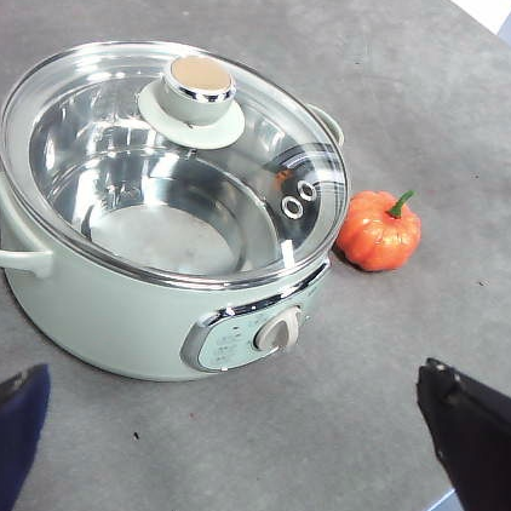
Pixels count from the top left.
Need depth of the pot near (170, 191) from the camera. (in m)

Around 0.511 metres.

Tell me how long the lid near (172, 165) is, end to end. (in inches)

around 9.5 inches

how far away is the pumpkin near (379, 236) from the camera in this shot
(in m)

About 0.518 metres.

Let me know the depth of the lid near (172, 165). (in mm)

About 494 millimetres from the camera.

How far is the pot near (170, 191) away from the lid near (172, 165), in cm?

They're about 2.8 centimetres apart.

